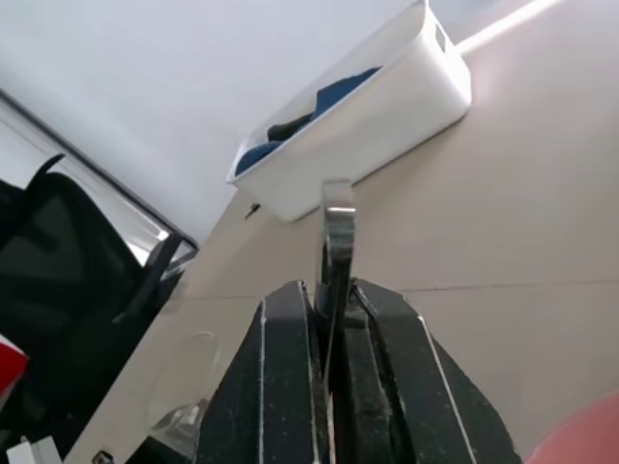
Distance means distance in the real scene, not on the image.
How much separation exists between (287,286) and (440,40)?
465mm

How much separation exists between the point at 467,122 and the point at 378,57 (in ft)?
0.43

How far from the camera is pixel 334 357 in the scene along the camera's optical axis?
0.08 m

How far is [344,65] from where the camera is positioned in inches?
23.26

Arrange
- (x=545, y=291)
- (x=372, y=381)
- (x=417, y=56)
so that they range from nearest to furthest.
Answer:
(x=372, y=381) < (x=545, y=291) < (x=417, y=56)

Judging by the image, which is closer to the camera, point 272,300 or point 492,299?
point 272,300

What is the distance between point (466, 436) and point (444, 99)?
1.521ft

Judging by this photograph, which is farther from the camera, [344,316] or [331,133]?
[331,133]

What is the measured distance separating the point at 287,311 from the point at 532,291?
271 millimetres

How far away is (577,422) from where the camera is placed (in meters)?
0.20

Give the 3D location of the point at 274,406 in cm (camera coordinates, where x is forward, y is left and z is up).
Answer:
(6.1, 0.4, -2.0)

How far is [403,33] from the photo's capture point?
1.785 feet

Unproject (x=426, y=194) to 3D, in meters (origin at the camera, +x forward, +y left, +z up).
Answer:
(0.471, -0.101, 0.032)

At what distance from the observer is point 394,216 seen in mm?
486

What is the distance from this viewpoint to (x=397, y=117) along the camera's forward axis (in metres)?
0.50

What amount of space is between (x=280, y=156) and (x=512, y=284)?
257 millimetres

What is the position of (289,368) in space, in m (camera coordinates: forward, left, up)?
(0.066, 0.002, -0.017)

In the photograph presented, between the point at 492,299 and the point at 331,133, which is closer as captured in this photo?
the point at 492,299

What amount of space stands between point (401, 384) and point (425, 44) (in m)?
0.44

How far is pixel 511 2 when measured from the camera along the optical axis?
597 millimetres

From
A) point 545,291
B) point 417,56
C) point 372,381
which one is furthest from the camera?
point 417,56

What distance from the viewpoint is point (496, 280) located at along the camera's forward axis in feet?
1.11

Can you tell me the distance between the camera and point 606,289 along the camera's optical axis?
0.28m
